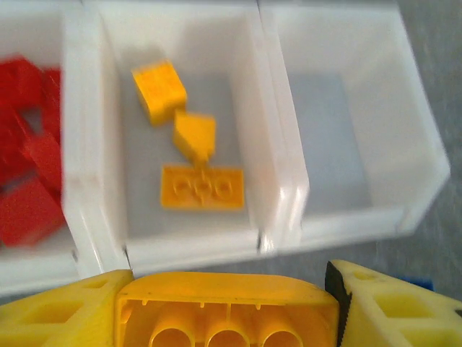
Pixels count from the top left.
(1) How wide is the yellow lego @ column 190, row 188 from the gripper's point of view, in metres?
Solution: approximately 0.032 metres
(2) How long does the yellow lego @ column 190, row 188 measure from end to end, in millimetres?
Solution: approximately 63 millimetres
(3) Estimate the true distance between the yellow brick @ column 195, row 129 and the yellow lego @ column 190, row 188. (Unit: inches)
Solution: approximately 1.8 inches
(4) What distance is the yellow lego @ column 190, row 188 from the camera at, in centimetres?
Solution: approximately 22.0 centimetres
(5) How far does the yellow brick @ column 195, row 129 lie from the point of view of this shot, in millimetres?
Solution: approximately 223 millimetres
